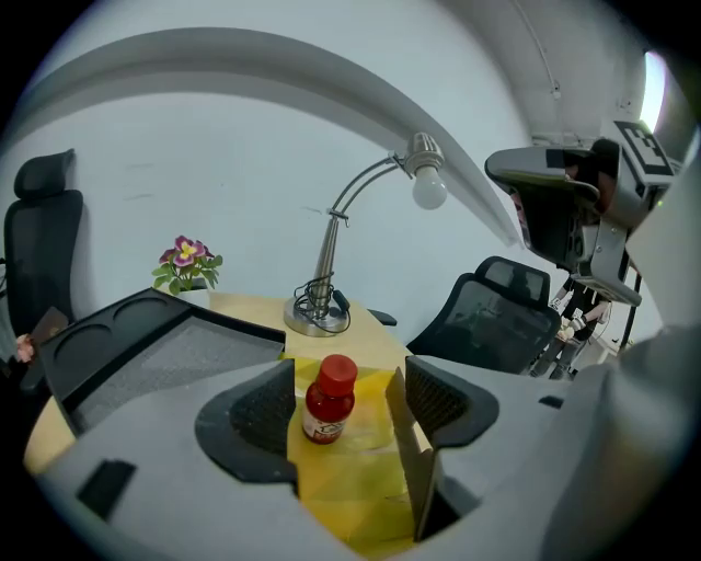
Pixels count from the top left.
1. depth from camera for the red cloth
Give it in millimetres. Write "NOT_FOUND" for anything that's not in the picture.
NOT_FOUND
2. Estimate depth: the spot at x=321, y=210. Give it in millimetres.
590 millimetres, roughly.
